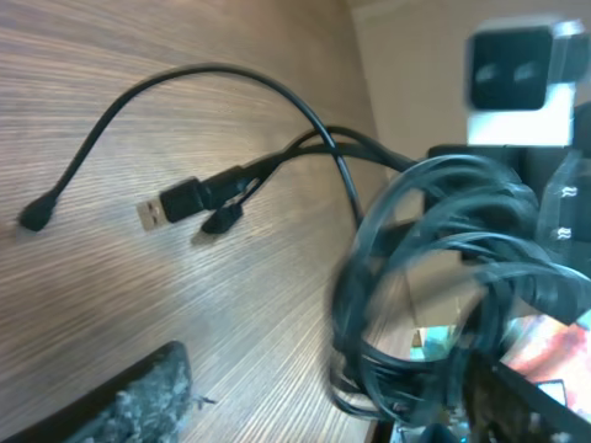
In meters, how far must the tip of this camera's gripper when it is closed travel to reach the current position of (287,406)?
0.31

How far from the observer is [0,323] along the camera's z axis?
17.8 centimetres

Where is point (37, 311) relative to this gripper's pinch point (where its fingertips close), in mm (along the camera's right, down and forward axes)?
(-125, 7, 97)

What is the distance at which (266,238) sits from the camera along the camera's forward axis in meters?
0.39

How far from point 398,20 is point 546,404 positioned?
3.062 feet

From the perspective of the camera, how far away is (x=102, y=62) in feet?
0.81

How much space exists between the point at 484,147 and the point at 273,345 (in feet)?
0.83

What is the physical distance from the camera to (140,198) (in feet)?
0.84

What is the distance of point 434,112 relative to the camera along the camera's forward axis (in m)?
0.85

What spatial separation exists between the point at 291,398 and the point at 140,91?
0.29 m

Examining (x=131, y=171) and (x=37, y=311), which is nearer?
(x=37, y=311)

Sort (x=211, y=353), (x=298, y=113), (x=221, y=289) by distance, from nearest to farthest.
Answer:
(x=211, y=353) < (x=221, y=289) < (x=298, y=113)

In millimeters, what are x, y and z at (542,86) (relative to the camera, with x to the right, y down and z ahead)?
(125, -68, 190)

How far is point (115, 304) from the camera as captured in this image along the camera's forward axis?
0.748ft

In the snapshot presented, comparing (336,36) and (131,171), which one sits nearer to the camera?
(131,171)

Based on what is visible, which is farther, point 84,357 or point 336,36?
point 336,36

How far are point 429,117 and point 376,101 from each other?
0.408 ft

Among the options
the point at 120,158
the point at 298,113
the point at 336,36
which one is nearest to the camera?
the point at 120,158

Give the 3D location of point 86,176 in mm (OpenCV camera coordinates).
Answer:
(-112, -24, 226)

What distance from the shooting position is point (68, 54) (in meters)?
0.23

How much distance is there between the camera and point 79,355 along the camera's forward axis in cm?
20.6

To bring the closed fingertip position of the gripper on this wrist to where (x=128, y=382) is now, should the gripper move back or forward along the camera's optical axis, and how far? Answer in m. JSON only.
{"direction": "back", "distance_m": 0.022}

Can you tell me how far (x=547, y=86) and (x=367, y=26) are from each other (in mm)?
774

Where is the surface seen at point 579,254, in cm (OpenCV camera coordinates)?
(14.9, 1.7, 19.6)

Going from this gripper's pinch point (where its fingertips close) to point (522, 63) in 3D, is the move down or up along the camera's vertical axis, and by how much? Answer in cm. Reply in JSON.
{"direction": "up", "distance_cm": 11.3}

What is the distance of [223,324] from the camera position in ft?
1.01

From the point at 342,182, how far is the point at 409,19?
1.537ft
